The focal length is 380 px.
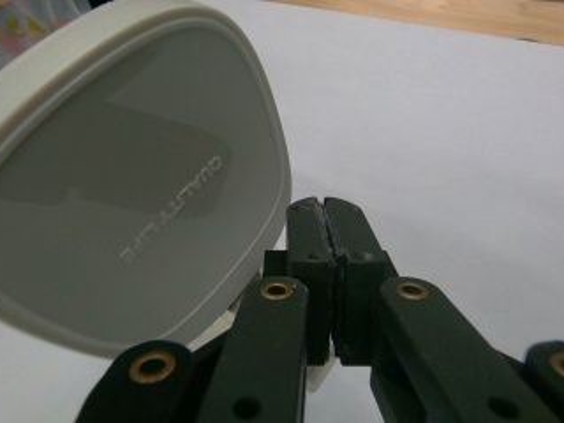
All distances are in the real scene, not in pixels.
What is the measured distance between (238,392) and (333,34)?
15.08 inches

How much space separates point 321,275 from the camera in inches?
3.18

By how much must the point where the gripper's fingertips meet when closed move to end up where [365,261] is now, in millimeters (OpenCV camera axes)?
(6, 4, -33)

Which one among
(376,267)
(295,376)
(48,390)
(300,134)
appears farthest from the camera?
(300,134)

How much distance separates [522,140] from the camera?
0.780 ft

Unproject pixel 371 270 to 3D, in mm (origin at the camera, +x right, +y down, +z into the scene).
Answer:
(19, 12, 79)

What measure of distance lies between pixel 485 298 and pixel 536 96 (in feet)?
0.516

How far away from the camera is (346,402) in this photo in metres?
0.179

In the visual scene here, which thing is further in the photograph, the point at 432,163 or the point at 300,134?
the point at 300,134

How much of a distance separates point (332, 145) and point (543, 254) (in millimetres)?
151

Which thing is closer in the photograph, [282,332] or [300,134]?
[282,332]

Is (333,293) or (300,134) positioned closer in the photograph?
(333,293)

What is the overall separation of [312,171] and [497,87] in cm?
14.7

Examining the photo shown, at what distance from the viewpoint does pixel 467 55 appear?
0.300 m

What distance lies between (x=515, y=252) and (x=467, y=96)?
0.132 metres

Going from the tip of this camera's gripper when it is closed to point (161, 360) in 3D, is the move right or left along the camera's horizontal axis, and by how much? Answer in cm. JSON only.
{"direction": "left", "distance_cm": 2.9}

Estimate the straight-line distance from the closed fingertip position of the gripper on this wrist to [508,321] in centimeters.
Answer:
12.5

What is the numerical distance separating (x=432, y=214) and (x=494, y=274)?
48mm

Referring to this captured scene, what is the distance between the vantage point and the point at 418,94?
11.42 inches

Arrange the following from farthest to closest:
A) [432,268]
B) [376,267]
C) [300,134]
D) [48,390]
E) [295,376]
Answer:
1. [300,134]
2. [48,390]
3. [432,268]
4. [376,267]
5. [295,376]

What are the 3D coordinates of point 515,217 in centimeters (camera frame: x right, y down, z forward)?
(12.9, 0.3, 20.9)

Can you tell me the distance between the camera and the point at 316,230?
3.71 inches

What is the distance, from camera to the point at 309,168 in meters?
0.276

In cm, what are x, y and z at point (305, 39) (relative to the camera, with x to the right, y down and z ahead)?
(2.4, -17.2, 38.2)

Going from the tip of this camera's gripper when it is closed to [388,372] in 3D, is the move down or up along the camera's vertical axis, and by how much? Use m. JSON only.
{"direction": "down", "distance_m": 0.024}

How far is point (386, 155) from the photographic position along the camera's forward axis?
26.3 cm

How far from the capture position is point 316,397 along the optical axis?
18.5 cm
